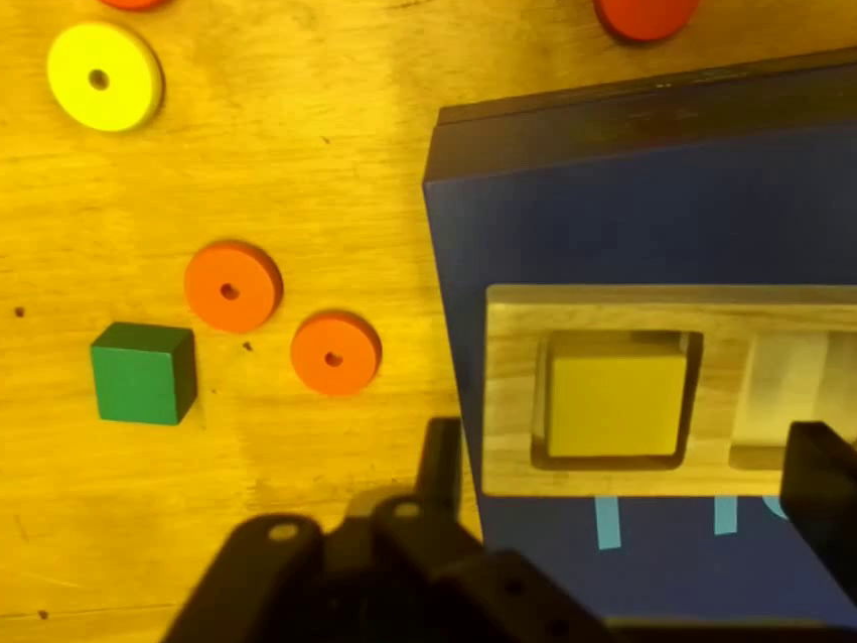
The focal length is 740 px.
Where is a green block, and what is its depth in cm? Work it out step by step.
Pixel: (138, 379)
Endpoints: (139, 422), (147, 324)
Size in pixels = sqrt((147 - 139)^2 + (422 - 324)^2) = 98 px
Physical size: about 4.0 cm
Distance = focal length * physical size / size in pixels = 740 * 4.0 / 98 = 30.2 cm
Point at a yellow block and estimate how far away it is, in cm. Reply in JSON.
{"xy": [616, 404], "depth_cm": 18.0}
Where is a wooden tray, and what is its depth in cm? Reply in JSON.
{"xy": [718, 395], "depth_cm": 17.9}
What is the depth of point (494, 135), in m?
0.209
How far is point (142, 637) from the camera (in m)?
0.383
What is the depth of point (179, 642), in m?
0.089
